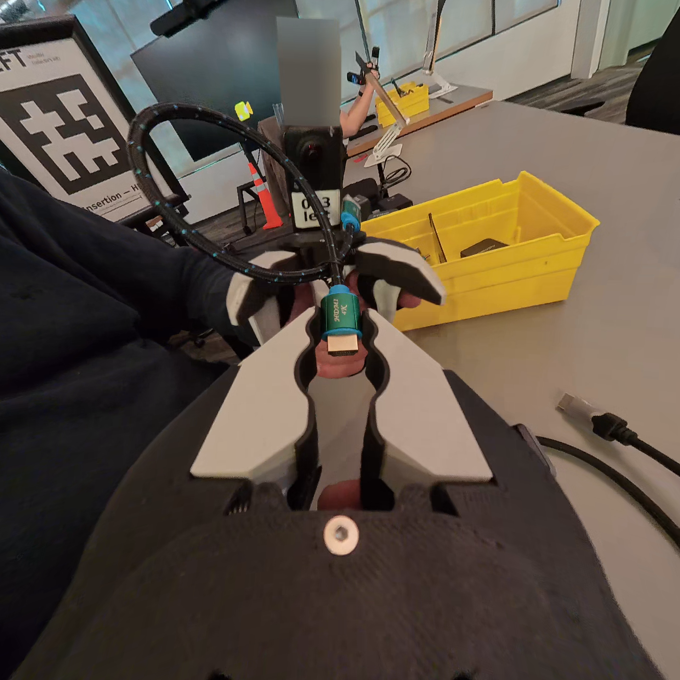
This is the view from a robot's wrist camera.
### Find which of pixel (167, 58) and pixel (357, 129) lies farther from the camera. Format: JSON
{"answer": "pixel (167, 58)"}

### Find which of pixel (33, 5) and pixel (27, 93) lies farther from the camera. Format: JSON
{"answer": "pixel (33, 5)"}

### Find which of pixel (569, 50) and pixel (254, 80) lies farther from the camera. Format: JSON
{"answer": "pixel (569, 50)"}

